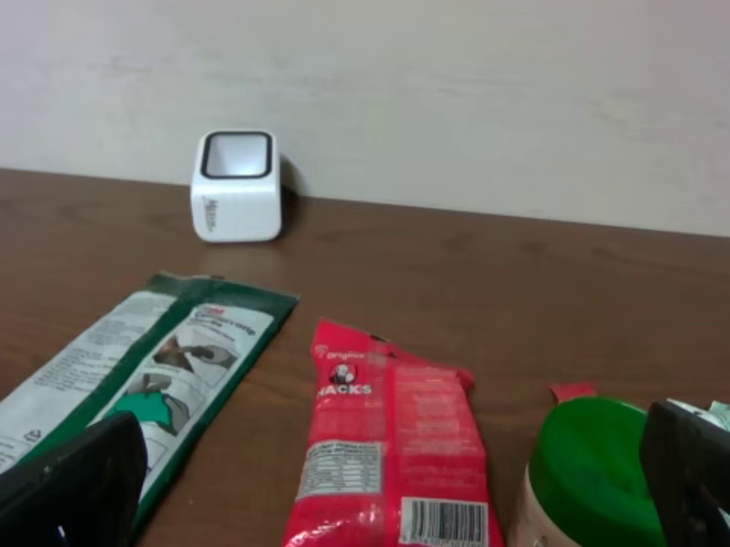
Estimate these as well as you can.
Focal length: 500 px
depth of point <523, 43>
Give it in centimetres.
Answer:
Roughly 50.4 cm from the viewpoint.
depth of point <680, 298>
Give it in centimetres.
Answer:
Roughly 45.5 cm from the viewpoint.
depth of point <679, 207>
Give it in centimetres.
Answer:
Roughly 56.8 cm from the viewpoint.
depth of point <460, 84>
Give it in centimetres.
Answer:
Roughly 53.5 cm from the viewpoint.
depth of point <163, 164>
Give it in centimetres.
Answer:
Roughly 64.6 cm from the viewpoint.
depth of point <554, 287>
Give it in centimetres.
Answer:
Roughly 46.5 cm from the viewpoint.
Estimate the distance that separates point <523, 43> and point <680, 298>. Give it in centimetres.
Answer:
It comes to 30.1 cm.
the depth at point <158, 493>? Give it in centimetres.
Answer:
It's roughly 26.8 cm from the lens.
